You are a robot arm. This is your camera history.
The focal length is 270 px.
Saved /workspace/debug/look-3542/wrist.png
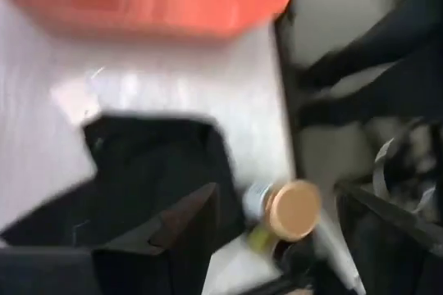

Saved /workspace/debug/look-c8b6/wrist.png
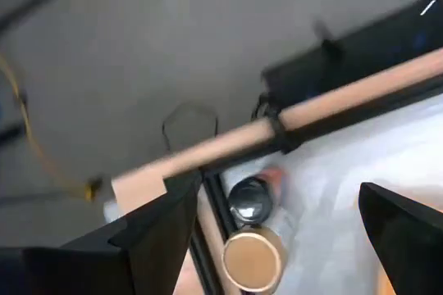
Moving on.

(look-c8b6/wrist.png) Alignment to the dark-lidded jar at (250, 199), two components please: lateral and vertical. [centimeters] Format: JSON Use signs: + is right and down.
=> {"right_cm": -1.7, "down_cm": 7.5}
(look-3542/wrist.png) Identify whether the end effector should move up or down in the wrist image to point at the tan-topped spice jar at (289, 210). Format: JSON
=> {"result": "down"}
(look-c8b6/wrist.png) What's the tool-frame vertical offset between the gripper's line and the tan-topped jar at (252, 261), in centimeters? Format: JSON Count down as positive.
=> {"down_cm": 13.1}
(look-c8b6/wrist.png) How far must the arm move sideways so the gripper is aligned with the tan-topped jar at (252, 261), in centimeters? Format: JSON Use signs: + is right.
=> {"right_cm": -1.5}
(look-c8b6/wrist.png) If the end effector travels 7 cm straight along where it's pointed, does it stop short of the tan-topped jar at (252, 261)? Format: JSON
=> {"result": true}
